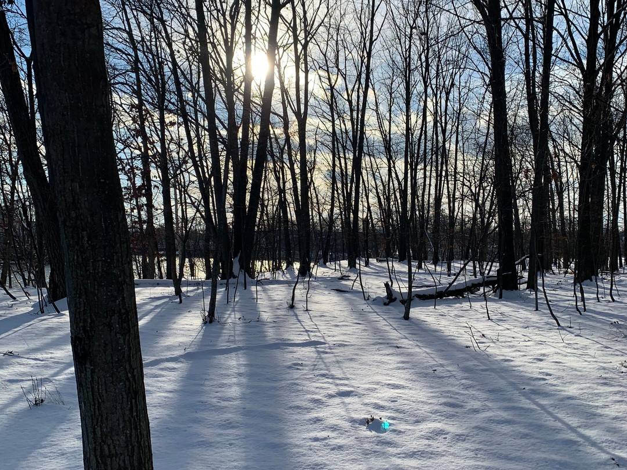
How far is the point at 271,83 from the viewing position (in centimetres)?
1060

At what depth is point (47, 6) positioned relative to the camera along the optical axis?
1378mm

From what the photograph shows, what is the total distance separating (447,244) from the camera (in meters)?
18.8

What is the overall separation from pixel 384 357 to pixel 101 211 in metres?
3.58

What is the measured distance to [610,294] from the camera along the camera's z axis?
784 cm

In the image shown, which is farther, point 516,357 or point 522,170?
point 522,170

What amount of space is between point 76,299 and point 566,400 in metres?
3.63

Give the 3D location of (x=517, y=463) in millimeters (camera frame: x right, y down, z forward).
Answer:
(1252, 1408, 2335)

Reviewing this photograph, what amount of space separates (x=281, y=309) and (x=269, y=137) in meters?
10.3

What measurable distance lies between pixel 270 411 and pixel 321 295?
230 inches

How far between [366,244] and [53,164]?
16.9m

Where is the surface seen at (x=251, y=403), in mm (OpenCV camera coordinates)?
(-507, 1388, 3120)

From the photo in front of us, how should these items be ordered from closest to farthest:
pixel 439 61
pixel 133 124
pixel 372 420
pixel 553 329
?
1. pixel 372 420
2. pixel 553 329
3. pixel 133 124
4. pixel 439 61

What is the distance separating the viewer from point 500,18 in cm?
758

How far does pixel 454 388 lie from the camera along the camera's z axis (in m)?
3.45

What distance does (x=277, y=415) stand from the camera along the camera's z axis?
2940mm

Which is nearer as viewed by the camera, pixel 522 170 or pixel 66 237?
pixel 66 237

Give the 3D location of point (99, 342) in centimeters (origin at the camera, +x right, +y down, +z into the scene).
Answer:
(-85, 43, 150)

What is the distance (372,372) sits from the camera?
3820 mm

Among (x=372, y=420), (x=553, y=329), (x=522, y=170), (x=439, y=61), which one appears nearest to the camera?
(x=372, y=420)

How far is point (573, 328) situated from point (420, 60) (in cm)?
1579

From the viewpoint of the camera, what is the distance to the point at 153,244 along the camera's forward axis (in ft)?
55.4

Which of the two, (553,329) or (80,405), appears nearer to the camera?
(80,405)
